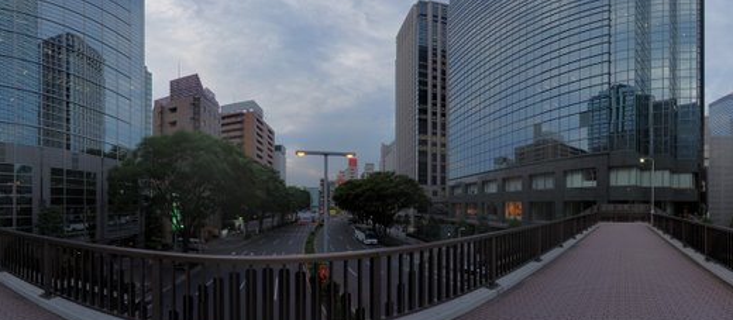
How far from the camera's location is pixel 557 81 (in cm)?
6632

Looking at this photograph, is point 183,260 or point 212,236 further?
point 212,236

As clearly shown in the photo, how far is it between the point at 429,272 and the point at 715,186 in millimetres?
80110

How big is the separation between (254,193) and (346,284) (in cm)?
3430

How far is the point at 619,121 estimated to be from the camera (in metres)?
60.0

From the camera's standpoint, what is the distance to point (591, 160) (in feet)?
199

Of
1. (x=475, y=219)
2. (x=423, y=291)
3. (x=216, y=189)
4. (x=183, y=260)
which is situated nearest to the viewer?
(x=183, y=260)

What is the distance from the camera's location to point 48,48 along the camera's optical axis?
48.4 meters

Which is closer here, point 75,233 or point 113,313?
point 113,313

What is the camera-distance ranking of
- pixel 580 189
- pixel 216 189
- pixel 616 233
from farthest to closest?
1. pixel 580 189
2. pixel 216 189
3. pixel 616 233

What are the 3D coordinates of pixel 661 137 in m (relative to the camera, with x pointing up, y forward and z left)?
(2.28, 60.92, -29.62)

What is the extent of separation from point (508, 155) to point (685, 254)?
60688mm

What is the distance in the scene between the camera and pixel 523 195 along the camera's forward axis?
228 feet

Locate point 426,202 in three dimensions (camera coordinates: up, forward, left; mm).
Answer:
(-4957, 66707, -6606)

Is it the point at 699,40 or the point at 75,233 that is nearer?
the point at 75,233

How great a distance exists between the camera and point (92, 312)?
6.23 metres

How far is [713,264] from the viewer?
1187cm

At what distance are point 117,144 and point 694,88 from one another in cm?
6157

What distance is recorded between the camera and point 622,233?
2315cm

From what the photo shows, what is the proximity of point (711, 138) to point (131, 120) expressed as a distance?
72.8m

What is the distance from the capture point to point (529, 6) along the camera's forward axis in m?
72.2

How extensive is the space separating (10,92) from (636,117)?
59.5m

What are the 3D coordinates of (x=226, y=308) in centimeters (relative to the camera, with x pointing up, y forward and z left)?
(-144, 537, 139)
